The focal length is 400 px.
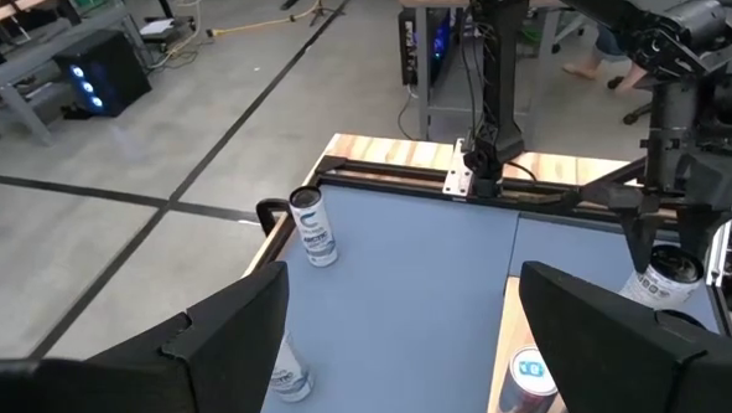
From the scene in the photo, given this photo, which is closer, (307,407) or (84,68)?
(307,407)

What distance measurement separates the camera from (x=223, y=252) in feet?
6.380

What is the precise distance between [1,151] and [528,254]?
3.735 meters

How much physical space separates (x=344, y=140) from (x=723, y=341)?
0.985m

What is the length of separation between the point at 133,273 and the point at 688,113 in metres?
2.147

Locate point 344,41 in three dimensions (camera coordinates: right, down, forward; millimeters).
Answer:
(-183, -1427, 3473)

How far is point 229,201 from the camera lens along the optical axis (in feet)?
7.206

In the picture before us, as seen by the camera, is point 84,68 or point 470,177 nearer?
point 470,177

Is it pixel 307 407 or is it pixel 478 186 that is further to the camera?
pixel 478 186

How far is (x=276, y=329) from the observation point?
0.312ft

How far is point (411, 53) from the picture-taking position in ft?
8.685

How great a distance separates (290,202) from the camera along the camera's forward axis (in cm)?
66.1

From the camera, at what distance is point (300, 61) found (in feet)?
10.858

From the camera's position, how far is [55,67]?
9.772 ft

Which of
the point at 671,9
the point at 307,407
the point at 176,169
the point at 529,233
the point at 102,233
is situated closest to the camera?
the point at 671,9

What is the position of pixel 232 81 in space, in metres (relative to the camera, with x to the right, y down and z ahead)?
(-1.076, -1.006, 3.220)

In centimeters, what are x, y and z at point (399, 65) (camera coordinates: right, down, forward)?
(25.3, -107.2, 304.3)

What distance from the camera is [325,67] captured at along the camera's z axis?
3178mm

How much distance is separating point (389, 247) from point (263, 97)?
8.312 feet

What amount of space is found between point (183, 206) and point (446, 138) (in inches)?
59.53

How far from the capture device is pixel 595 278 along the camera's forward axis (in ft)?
2.151

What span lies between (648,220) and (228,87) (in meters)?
3.215

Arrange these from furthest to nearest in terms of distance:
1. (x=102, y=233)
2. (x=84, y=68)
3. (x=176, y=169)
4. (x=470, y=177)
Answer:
(x=84, y=68) → (x=176, y=169) → (x=102, y=233) → (x=470, y=177)
